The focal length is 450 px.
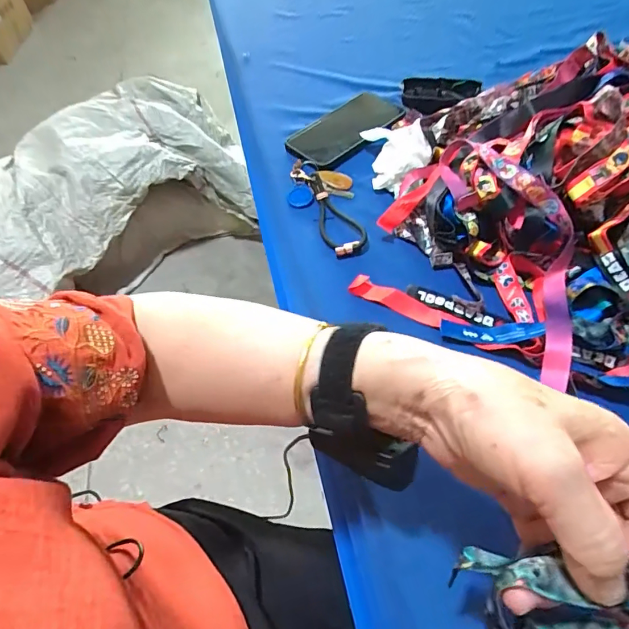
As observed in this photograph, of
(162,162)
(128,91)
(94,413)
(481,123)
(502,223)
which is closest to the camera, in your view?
(94,413)

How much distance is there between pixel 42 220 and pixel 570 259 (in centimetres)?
120.8

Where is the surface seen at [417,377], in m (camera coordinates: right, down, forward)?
(0.051, 0.032, 0.221)

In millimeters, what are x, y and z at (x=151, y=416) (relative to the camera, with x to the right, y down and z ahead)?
(-128, 80, 349)

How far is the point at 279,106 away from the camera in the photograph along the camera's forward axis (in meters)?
0.65

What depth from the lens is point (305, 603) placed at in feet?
1.35

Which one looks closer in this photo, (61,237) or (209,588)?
(209,588)

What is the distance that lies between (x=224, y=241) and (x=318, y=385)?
1293mm

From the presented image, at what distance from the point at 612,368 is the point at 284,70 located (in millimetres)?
636

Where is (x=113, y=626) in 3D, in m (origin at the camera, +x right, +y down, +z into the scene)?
(-0.092, 0.142, 0.203)

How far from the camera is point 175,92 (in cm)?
142.0

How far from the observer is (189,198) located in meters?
1.32

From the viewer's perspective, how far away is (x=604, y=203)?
0.42 m

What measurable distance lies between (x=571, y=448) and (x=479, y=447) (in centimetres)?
3.5

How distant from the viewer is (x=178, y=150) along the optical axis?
1.35m

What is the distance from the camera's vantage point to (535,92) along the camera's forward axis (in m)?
0.50

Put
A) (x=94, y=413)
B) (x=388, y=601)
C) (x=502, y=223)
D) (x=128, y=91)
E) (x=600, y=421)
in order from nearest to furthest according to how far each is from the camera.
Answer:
(x=600, y=421), (x=94, y=413), (x=388, y=601), (x=502, y=223), (x=128, y=91)

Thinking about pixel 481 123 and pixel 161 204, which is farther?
pixel 161 204

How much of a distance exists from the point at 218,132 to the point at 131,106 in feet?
0.87

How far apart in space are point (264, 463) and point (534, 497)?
0.98m

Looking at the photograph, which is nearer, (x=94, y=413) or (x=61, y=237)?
(x=94, y=413)

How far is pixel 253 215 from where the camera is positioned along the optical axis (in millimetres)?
1430

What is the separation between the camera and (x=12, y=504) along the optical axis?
0.658 feet
